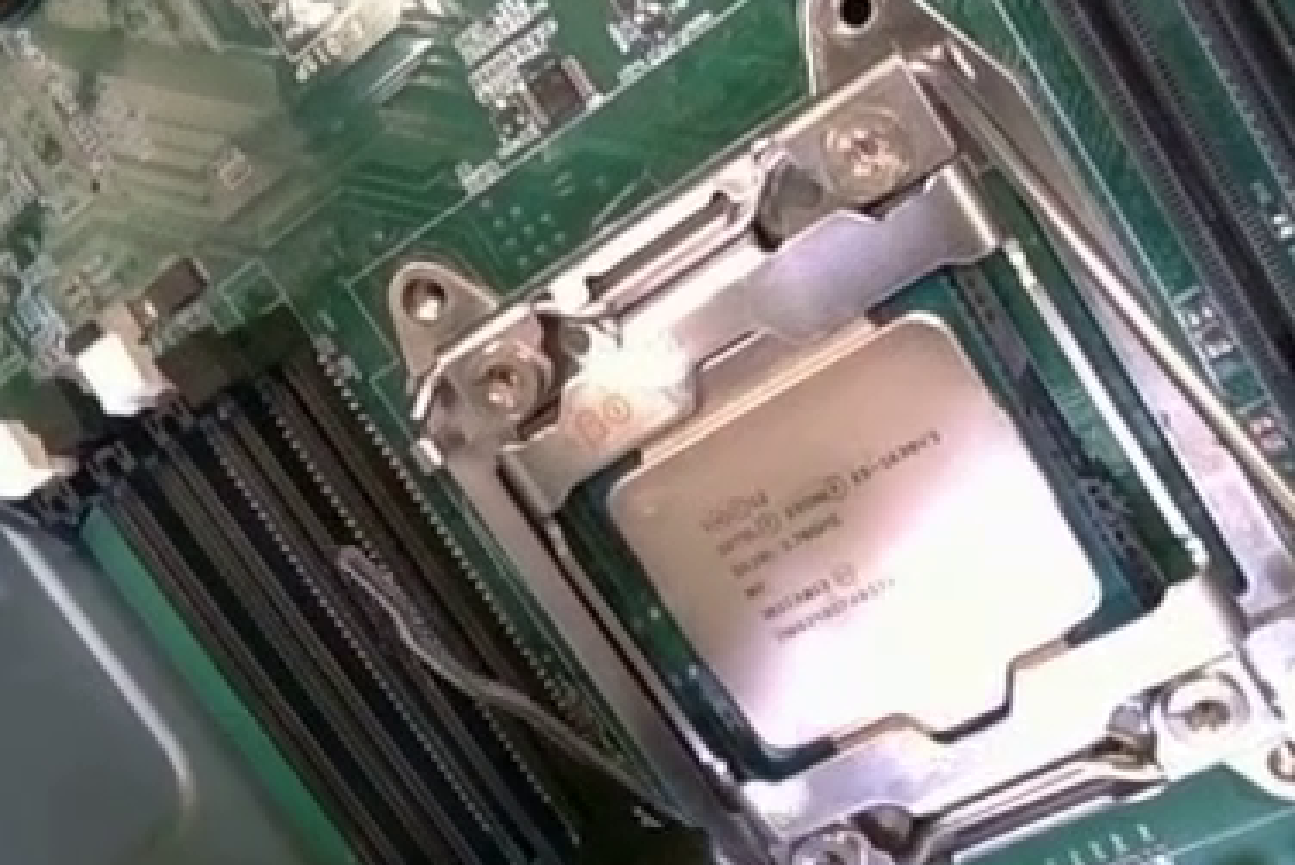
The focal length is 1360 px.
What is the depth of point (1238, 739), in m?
0.145
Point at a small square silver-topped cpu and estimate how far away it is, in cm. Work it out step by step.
Position in the image: (855, 539)
Edge pixels: (765, 390), (963, 721)
Apparent size = √((963 - 765)² + (721 - 390)²) = 386 px
Actual size ≈ 4.4 cm
Depth = focal length · actual size / apparent size = 1360 · 4.4 / 386 = 15.5 cm
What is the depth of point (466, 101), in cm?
15.0
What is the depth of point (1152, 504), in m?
0.141
